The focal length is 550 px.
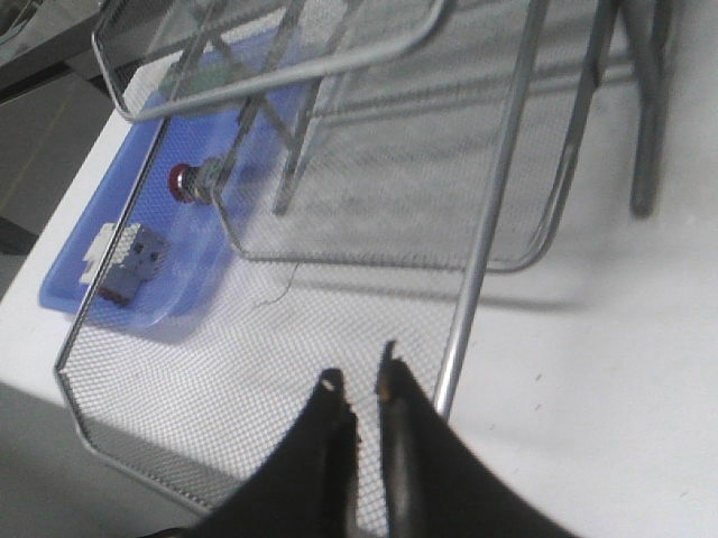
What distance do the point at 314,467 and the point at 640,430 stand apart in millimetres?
216

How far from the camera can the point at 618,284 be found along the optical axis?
0.277 metres

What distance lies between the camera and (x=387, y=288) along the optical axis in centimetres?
35.9

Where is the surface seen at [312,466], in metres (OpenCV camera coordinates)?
(-0.006, 0.029, 0.075)

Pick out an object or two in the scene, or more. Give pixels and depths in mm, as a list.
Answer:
- button [193,183]: 511 mm

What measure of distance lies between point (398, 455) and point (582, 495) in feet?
0.638

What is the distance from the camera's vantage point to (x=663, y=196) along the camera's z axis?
0.285 metres

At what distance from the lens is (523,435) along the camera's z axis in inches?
10.55

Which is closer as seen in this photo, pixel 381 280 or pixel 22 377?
pixel 381 280

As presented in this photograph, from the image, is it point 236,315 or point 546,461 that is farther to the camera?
point 236,315

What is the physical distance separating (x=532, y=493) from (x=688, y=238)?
0.142 meters

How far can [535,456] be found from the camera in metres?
0.261

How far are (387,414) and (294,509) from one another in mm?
35

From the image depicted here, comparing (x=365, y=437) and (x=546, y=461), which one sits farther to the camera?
(x=365, y=437)

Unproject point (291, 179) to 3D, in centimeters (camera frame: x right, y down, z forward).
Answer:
(-5.5, -6.5, 46.8)

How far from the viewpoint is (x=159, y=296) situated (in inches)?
19.65

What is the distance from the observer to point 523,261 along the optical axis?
0.259m

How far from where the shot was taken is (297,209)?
448 millimetres
